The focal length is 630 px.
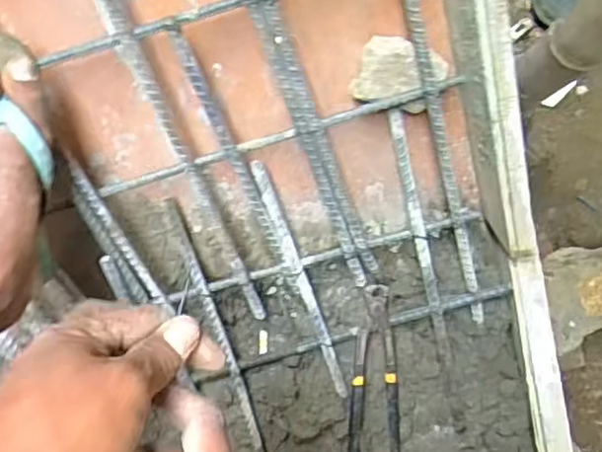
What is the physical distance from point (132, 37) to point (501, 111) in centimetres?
35.5

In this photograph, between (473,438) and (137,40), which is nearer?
(137,40)

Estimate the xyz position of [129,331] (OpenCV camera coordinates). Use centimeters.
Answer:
(-8.6, 5.3, 31.5)

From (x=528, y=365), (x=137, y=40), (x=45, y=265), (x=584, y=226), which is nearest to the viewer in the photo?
(x=137, y=40)

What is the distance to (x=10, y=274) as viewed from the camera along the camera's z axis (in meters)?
0.49

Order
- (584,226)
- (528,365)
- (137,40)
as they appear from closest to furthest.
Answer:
1. (137,40)
2. (528,365)
3. (584,226)

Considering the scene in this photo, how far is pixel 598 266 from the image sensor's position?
0.83 meters

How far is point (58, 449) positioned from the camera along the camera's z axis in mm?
237

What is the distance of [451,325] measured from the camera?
77.7cm

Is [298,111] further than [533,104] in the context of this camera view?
No

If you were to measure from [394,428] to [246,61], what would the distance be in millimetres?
460

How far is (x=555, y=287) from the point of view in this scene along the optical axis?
29.55 inches

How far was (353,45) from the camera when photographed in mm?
655

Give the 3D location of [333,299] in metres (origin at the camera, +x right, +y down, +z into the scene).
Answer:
(0.040, 0.092, 0.781)

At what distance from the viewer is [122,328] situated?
0.31m

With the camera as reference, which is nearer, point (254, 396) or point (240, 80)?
point (240, 80)

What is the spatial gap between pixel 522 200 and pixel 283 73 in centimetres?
29.2

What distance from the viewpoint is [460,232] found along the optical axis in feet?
2.36

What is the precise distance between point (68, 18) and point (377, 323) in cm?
47.2

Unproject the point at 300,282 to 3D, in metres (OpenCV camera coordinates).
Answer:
(-0.001, 0.065, 0.720)

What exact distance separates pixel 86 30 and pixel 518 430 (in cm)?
66.2

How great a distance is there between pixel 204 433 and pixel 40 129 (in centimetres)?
35.7

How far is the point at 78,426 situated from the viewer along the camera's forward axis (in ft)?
0.80
